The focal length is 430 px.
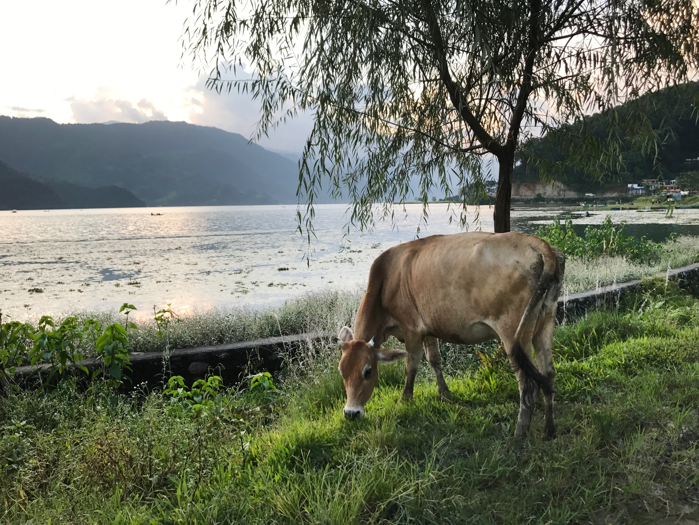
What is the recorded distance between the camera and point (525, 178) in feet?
33.0

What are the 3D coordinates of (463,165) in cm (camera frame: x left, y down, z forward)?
(-146, -124, 549)

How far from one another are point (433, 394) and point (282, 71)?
3620 mm

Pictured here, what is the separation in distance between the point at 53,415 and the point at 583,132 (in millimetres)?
6489

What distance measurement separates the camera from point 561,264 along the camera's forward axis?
325 centimetres

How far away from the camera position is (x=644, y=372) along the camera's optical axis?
433cm

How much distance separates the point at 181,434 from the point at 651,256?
13.9 m

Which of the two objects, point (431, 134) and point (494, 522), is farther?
point (431, 134)

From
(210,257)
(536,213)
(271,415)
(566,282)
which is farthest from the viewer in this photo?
(536,213)

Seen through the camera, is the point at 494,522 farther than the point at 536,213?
No

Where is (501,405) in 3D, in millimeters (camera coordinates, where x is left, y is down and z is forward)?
(-1362, 1280, 3846)

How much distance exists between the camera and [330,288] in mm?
11617

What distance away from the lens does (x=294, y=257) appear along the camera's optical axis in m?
21.3

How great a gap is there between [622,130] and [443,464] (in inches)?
166

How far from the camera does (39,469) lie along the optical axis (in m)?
3.38

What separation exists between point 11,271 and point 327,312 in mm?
15605

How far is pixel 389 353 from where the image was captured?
11.6 ft

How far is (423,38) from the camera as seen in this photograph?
429 cm

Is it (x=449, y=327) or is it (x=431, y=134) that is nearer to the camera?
(x=449, y=327)

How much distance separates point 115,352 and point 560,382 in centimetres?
473

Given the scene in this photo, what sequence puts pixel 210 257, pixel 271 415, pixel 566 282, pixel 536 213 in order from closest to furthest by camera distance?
pixel 271 415 → pixel 566 282 → pixel 210 257 → pixel 536 213

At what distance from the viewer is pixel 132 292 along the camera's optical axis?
43.7ft

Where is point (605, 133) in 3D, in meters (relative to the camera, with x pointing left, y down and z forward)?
(-3.12, -1.57, 5.21)
